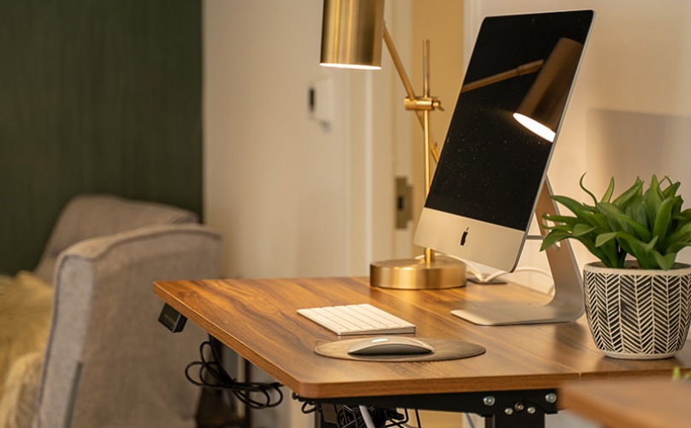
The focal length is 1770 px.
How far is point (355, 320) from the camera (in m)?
2.570
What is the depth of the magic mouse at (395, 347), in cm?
233.7
